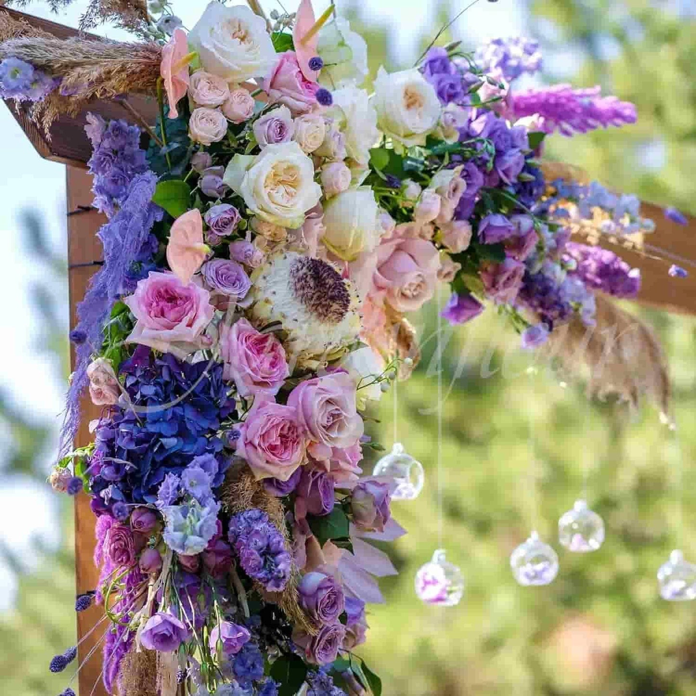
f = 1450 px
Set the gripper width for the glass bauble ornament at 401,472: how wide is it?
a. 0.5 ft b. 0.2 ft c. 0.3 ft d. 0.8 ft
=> b.
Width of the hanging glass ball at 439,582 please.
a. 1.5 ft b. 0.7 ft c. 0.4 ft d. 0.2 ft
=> d.
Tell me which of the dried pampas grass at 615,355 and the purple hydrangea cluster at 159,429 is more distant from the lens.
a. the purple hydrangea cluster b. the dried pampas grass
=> b.
